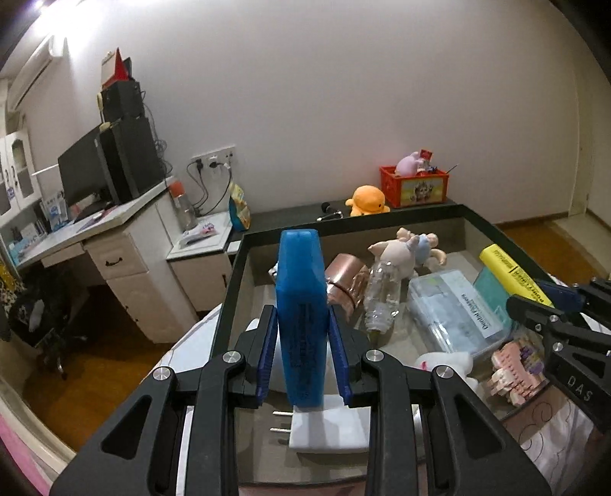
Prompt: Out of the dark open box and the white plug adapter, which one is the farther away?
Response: I'd go with the dark open box.

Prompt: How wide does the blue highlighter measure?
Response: That'd be about 0.024 meters.

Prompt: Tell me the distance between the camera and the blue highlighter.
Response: Depth: 0.102 meters.

